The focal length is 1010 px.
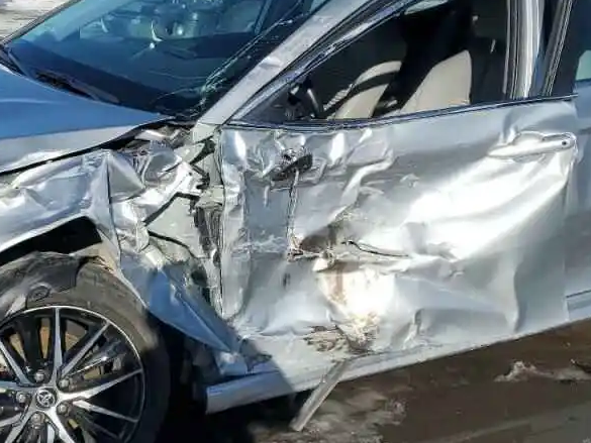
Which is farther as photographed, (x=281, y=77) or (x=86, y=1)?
(x=86, y=1)

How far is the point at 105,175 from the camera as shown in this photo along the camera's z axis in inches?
113

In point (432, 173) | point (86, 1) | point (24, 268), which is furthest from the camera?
point (86, 1)

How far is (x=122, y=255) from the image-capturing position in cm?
288

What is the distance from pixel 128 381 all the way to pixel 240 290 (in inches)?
17.3

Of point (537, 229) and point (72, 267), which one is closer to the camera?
point (72, 267)

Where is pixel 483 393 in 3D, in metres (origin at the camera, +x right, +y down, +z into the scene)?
(0.72, 0.66, 3.97)

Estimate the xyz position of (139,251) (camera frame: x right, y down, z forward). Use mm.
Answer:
(-453, 88, 2916)

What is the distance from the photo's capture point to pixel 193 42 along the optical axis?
3652mm

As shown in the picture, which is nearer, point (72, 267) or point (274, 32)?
point (72, 267)

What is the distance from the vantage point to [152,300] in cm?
290

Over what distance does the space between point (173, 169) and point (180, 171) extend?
23 mm

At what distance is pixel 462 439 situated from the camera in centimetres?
362

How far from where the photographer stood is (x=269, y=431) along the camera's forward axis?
11.6 feet

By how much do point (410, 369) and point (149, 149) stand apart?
166 cm

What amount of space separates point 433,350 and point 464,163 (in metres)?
0.64

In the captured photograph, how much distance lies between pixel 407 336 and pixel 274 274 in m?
0.55

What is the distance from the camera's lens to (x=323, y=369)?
129 inches

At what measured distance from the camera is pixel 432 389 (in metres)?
3.98

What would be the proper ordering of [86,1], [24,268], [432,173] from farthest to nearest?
[86,1] → [432,173] → [24,268]

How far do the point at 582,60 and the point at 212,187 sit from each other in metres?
1.59

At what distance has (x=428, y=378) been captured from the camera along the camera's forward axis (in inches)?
160

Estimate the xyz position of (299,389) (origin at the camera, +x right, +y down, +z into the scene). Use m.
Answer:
(0.01, 0.54, 3.25)
